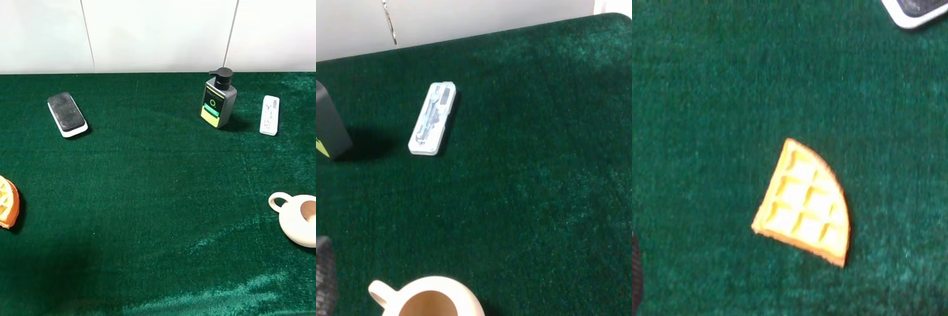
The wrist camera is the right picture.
Prompt: What about the waffle wedge @ (804,204), within 30 cm of the jaw tips? (Y/N)
Response: Y

